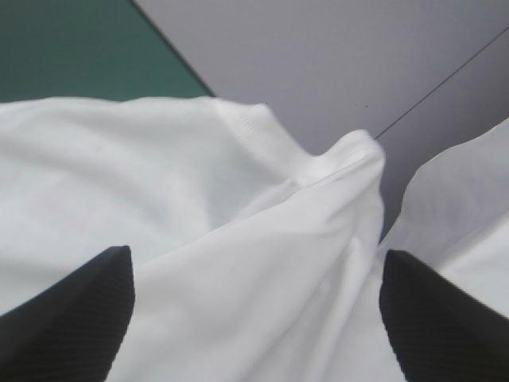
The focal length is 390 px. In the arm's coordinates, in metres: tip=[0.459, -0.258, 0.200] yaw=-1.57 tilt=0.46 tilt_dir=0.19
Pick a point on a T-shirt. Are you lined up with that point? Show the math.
T-shirt: at (238, 238)
Spot straight below the gripper: (273, 240)
Offset right in the image ≈ -0.022 m
Offset up in the image ≈ 0.001 m
Image right, in the arm's axes = (cos(yaw), sin(yaw)) = (cos(-1.57), sin(-1.57)) = (0.001, -1.000)
Image up, in the arm's axes = (-sin(yaw), cos(yaw)) = (1.000, 0.001)
Move = offset right × image right + offset up × image up = -0.022 × (0.001, -1.000) + 0.001 × (1.000, 0.001) = (0.001, 0.022) m
New position = tip + move = (0.459, -0.258) + (0.001, 0.022) = (0.460, -0.236) m
Length of the move = √(0.001² + 0.022²) = 0.022 m
Lined up (within 0.02 m)? 0.022 ≥ 0.02, so no
